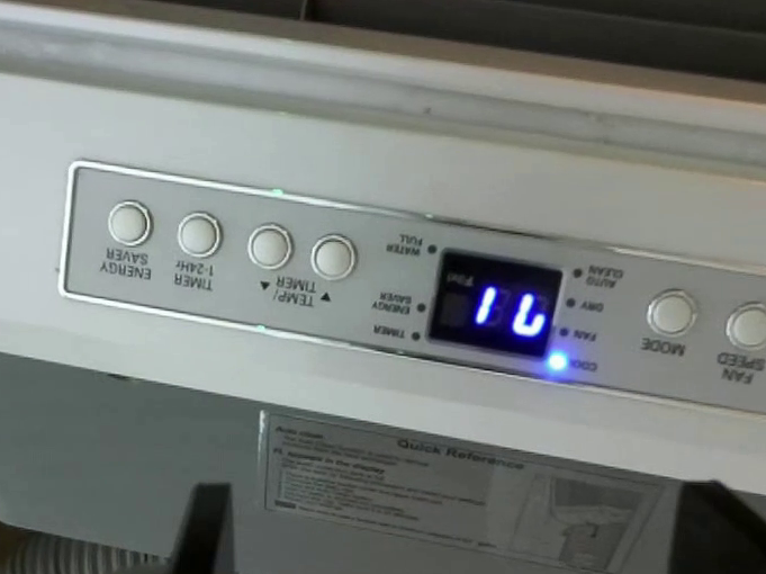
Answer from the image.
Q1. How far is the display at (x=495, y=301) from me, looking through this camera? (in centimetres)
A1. 28.2 centimetres, roughly.

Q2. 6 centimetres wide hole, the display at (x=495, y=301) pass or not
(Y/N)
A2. Y

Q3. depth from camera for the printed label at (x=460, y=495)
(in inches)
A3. It's 13.2 inches away.

